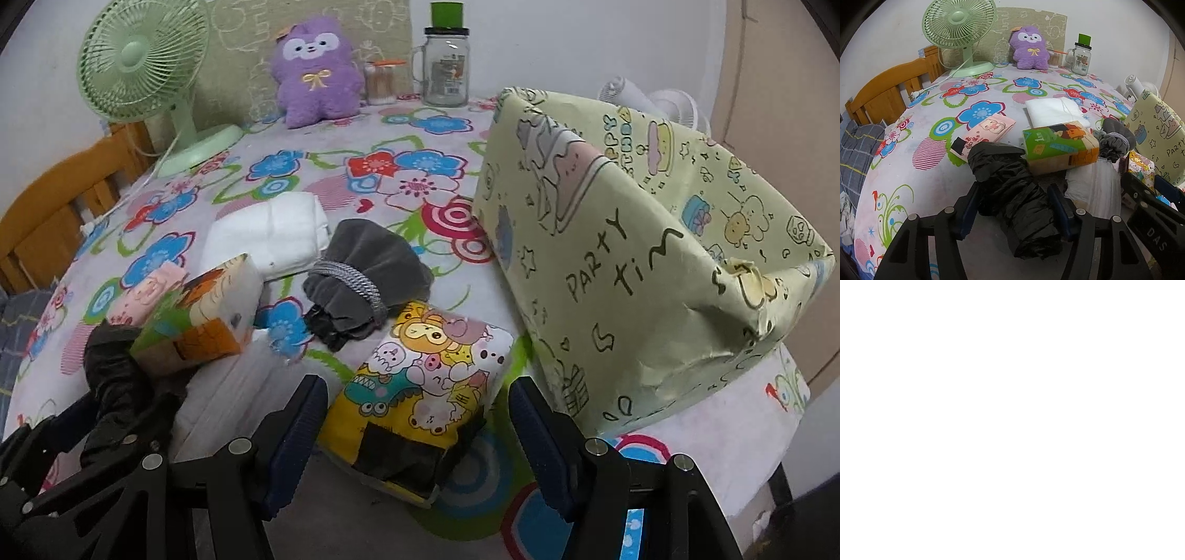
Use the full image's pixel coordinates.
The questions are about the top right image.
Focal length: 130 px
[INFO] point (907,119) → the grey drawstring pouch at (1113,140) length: 36 centimetres
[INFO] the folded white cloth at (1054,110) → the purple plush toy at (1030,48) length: 35 centimetres
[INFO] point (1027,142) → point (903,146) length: 20 centimetres
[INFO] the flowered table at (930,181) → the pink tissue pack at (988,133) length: 9 centimetres
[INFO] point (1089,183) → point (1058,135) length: 5 centimetres
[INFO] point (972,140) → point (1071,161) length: 11 centimetres
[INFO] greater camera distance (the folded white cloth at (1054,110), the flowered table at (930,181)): the folded white cloth
